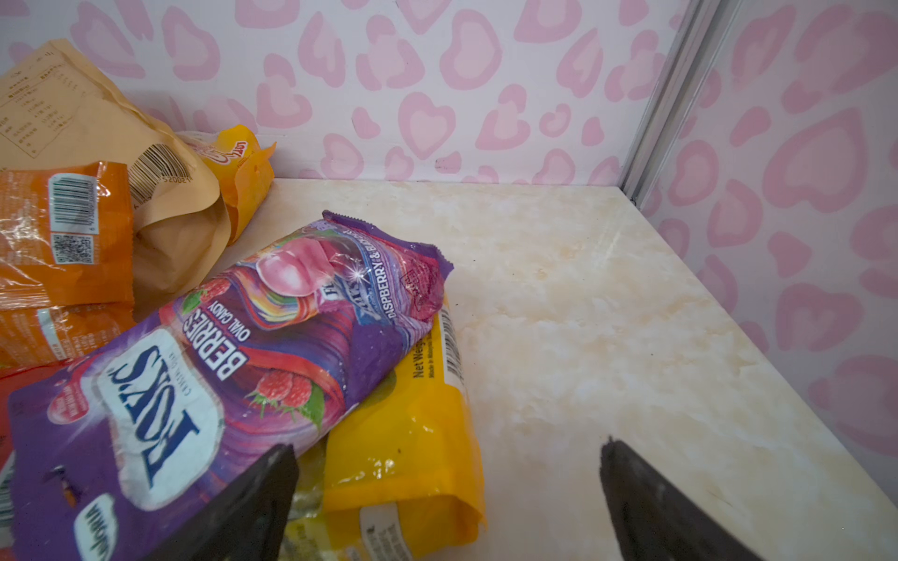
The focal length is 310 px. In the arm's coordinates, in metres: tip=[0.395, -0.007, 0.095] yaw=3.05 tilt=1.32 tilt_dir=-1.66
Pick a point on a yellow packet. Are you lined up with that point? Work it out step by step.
Yellow packet: at (388, 501)
Going straight down, the gripper lands at: (441, 484)
Offset right in the image ≈ -0.018 m
Offset up in the image ≈ -0.004 m
Image right, in the arm's axes = (cos(yaw), sin(yaw)) = (cos(3.05), sin(3.05)) = (-0.996, 0.091)
Image up, in the arm's axes = (-sin(yaw), cos(yaw)) = (-0.091, -0.996)
Move = offset right * image right + offset up * image up = -0.018 * (-0.996, 0.091) + (-0.004) * (-0.091, -0.996) = (0.018, 0.002) m
New position = tip + move = (0.395, -0.007) + (0.018, 0.002) = (0.413, -0.005) m
Length of the move = sqrt(0.018^2 + 0.002^2) = 0.018 m
Lined up (within 0.02 m)? 0.018 < 0.02, so yes
